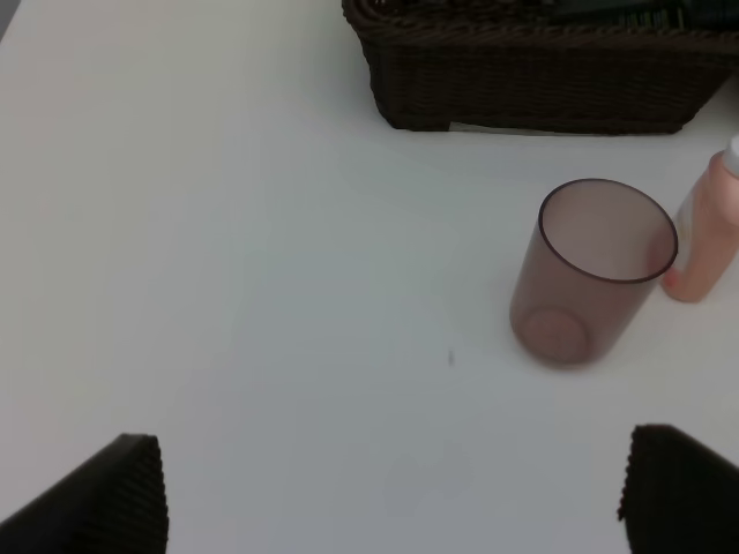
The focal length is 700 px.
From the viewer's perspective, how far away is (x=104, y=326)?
44.1cm

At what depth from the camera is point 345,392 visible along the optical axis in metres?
0.42

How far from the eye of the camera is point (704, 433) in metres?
0.41

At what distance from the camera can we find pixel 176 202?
1.668ft

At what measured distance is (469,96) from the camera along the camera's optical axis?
1.708 feet

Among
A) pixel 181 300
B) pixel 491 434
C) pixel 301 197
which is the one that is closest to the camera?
pixel 491 434

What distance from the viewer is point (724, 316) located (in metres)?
0.47

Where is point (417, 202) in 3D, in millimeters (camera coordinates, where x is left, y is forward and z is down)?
(-37, 519, -51)

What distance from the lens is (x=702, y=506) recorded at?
98 mm

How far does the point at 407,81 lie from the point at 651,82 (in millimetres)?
173

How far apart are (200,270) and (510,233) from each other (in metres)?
0.22

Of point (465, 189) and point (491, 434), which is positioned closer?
point (491, 434)

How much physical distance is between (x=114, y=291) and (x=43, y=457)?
11.5cm

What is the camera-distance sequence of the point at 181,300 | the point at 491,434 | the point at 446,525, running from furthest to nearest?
the point at 181,300 → the point at 491,434 → the point at 446,525

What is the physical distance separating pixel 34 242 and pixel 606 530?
399mm

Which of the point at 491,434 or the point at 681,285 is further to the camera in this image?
the point at 681,285

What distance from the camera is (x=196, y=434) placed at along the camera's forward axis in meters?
0.40

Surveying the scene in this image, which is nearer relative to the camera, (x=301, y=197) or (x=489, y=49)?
(x=489, y=49)

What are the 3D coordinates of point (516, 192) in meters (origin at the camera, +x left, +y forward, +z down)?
(-0.112, 0.529, -0.060)

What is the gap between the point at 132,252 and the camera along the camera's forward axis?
479 mm

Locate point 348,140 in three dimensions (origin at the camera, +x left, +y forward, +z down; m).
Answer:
(0.016, 0.557, -0.105)

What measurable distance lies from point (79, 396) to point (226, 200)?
0.568 feet

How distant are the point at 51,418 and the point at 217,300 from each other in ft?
0.39
